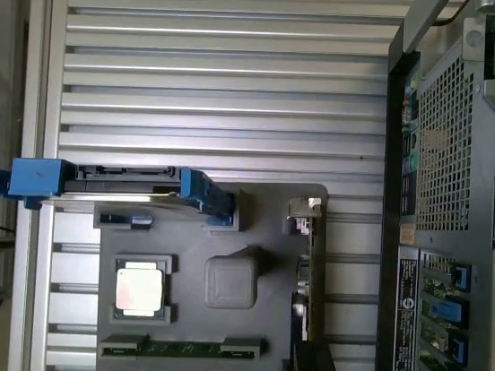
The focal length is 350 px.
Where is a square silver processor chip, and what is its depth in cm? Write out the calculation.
Location: (138, 284)
Edges: (139, 267), (139, 315)
Size in the image = 315 − 267 = 48 px
True size ≈ 4.5 cm
Depth = focal length × true size / size in the image = 350 × 4.5 / 48 = 32.8 cm
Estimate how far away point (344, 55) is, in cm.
35.2
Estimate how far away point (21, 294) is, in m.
0.344
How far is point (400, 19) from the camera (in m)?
0.353
